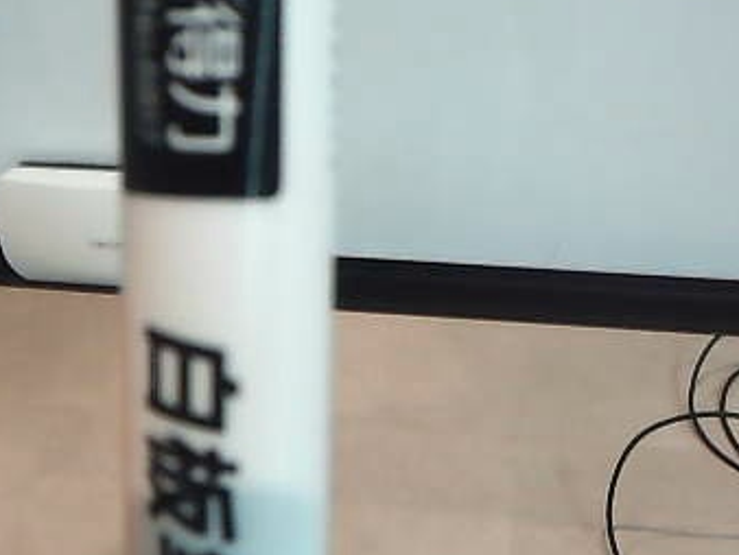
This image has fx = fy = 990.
The range from the camera to point (x=569, y=427) is 137.4 centimetres.
Given point (x=565, y=29) and point (x=51, y=542), the farther one from the lens is point (x=51, y=542).
Seen from the camera, point (x=663, y=368) lies at a depth of 146.5 centimetres.
The estimated depth of point (x=372, y=53) from the camera is 44.0 centimetres.
The z-distance from the camera to point (x=75, y=95) is 47.8 centimetres.
A straight line from point (x=51, y=542) to point (x=606, y=112) would be 104.5 centimetres long.
Point (x=606, y=112) lies at roughly 43.8 centimetres from the camera.
